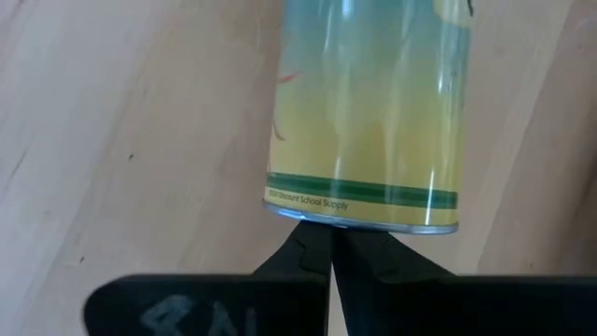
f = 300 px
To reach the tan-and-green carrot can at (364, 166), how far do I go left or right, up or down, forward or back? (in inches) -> right 0.3 inches; up 1.0 inches; back 0.7 inches
